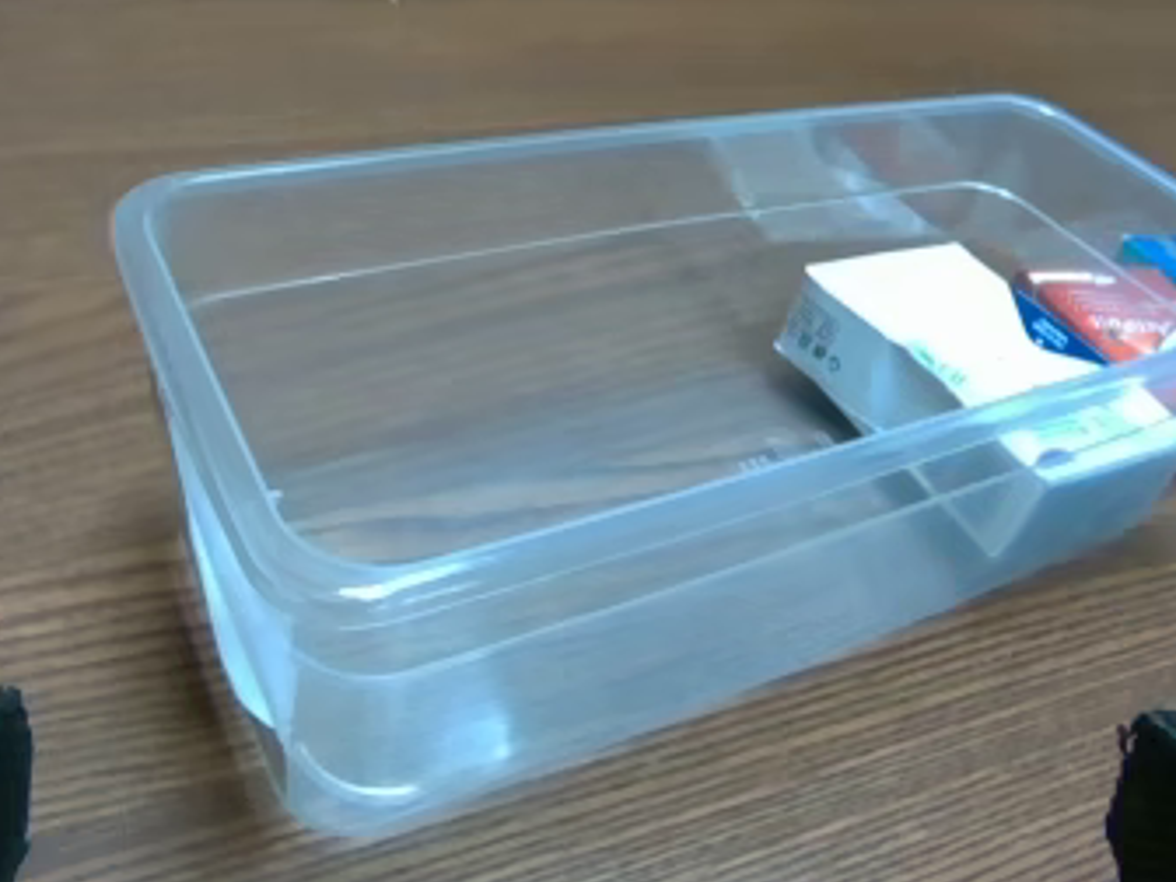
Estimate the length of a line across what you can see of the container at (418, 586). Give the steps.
Real size ≈ 15.5 cm
Opposite edges: (690, 121), (818, 663)
Size in the image = sqrt((818 - 690)^2 + (663 - 121)^2) = 557 px
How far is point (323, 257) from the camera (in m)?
0.293
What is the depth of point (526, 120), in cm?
53.3
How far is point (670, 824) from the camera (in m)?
0.266
